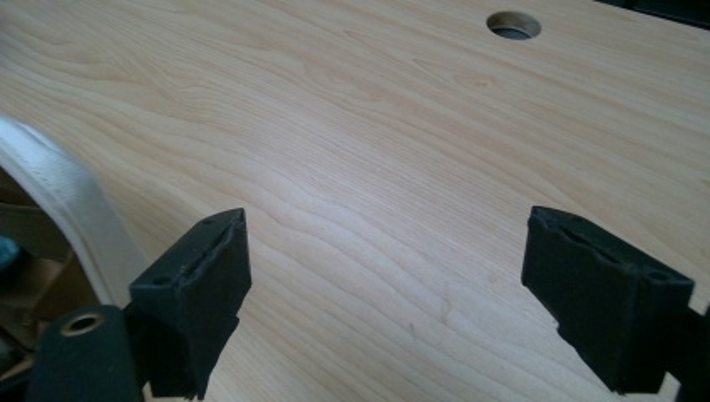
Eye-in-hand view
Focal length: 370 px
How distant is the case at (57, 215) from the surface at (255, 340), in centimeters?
10.2 centimeters.
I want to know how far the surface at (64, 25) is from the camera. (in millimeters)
359 millimeters.
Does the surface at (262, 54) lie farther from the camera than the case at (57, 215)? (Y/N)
Y.
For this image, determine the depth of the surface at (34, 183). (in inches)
4.8 inches.
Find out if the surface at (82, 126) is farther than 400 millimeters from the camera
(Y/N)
N.
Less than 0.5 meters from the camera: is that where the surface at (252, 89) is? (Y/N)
Y.
